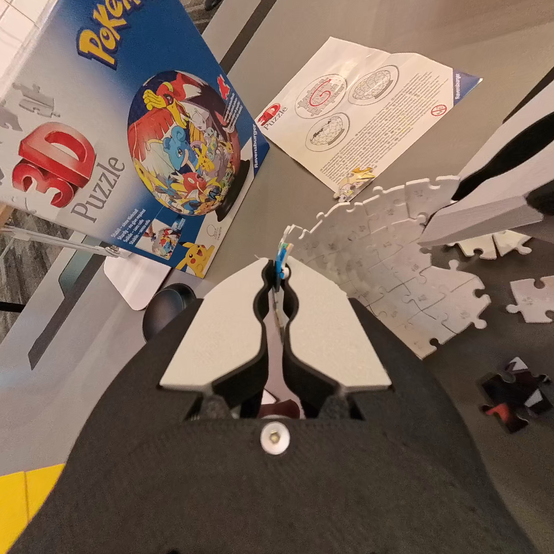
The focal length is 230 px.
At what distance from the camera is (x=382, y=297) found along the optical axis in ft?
0.56

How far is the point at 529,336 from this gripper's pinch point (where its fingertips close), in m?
0.16

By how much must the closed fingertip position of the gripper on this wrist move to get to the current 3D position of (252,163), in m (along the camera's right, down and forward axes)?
(-0.031, -0.129, 0.142)

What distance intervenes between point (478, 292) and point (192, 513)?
0.20 m

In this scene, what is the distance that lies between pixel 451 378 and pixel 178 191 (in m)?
0.27

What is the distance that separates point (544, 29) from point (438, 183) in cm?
20.8

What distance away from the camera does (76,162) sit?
0.16 m

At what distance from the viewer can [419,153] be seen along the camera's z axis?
0.21 metres

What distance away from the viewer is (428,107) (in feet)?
0.71

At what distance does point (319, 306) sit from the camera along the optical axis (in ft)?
0.29

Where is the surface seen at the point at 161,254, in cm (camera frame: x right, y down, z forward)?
(-11.6, -2.3, 23.3)

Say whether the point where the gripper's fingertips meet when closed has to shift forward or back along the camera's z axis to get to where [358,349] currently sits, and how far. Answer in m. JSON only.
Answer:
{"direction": "back", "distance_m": 0.070}

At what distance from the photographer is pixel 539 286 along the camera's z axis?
14.8 cm

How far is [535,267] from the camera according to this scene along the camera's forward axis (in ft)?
0.50

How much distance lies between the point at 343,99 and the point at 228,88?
5.15 inches

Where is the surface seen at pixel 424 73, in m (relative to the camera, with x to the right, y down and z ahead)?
(0.143, -0.198, 0.226)

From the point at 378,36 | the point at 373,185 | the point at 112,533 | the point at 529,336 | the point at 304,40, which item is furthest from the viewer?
the point at 304,40

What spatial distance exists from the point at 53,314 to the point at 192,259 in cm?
38.7

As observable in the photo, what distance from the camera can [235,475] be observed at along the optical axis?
4.4 cm

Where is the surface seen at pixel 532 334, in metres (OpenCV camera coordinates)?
(0.157, 0.036, 0.143)

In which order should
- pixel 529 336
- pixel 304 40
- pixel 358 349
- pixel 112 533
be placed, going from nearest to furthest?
1. pixel 112 533
2. pixel 358 349
3. pixel 529 336
4. pixel 304 40

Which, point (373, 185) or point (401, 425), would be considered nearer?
point (401, 425)

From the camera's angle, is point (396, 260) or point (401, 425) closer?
point (401, 425)

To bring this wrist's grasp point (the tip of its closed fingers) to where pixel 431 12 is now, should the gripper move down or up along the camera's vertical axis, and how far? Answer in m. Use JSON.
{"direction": "up", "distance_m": 0.268}

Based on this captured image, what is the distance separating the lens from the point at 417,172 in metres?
0.20

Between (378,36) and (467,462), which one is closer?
(467,462)

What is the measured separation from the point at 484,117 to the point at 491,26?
0.10m
